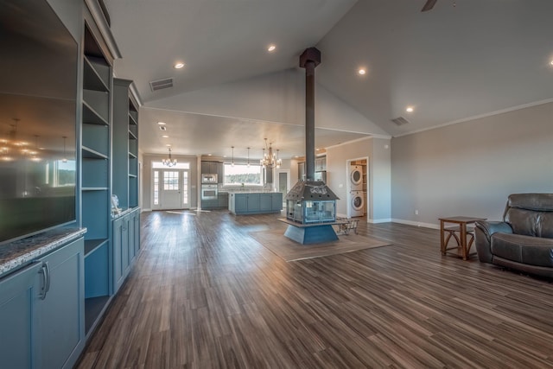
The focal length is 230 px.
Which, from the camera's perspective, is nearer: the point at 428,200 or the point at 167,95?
the point at 167,95

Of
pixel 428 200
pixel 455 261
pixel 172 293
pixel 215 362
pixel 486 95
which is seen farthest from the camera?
pixel 428 200

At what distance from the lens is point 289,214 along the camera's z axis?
539 cm

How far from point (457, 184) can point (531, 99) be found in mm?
2072

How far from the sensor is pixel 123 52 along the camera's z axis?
279 cm

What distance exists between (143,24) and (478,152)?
6625 millimetres

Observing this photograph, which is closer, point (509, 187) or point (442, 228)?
point (442, 228)

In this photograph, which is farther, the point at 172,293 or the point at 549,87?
the point at 549,87

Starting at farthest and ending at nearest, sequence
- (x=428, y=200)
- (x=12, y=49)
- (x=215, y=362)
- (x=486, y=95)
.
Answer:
(x=428, y=200) → (x=486, y=95) → (x=215, y=362) → (x=12, y=49)

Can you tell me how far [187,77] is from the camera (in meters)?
4.07

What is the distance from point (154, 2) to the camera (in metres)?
2.20

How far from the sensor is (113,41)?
2.30 m

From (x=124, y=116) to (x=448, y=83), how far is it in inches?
223

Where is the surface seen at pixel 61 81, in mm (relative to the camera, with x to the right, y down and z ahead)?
(-1323, -633, 1415)

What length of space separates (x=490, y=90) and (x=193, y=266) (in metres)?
6.16

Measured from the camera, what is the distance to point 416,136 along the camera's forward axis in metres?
6.55

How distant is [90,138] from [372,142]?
683cm

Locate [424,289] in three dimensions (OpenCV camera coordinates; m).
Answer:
(1.68, 1.19, 2.60)

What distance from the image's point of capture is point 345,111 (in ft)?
21.5

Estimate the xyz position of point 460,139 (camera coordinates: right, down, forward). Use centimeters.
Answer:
(441, -108, 552)

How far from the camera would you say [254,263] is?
3.53 m

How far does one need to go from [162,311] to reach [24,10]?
7.59 feet

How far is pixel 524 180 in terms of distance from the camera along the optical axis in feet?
14.6
